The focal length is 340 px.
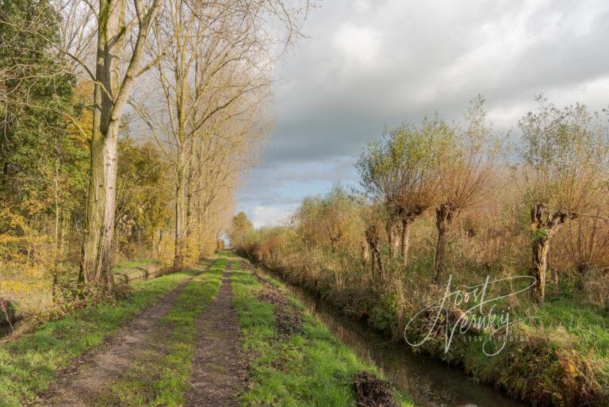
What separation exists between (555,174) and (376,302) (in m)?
6.86

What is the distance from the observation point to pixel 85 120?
59.6 ft

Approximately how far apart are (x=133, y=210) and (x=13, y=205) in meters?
10.6

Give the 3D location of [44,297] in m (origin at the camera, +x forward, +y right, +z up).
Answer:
(8.16, -6.20, -2.25)

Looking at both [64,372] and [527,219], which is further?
[527,219]

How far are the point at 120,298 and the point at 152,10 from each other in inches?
305

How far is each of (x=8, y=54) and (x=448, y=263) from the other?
18.9 m

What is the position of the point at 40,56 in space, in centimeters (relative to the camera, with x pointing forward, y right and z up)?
(1380, -1064, 590)

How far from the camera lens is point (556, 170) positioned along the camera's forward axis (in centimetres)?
977

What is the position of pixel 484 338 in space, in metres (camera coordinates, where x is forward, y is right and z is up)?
(8.19, 4.31, -3.22)

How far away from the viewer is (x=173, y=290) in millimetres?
12555

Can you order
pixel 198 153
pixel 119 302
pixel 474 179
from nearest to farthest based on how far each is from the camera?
pixel 119 302 → pixel 474 179 → pixel 198 153

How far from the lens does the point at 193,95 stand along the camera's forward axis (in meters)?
19.6

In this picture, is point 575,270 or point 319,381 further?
point 575,270

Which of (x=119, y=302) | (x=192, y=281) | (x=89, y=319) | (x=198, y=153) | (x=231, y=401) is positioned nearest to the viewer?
(x=231, y=401)

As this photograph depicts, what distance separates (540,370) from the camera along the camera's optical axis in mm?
6719

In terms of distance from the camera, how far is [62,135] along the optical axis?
49.9ft

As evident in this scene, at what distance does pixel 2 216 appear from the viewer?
45.1 feet

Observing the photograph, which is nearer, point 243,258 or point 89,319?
point 89,319

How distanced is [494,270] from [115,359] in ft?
38.2

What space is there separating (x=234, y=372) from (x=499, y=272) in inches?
391

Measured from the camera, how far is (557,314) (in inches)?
333

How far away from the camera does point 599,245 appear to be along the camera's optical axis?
10.3 metres
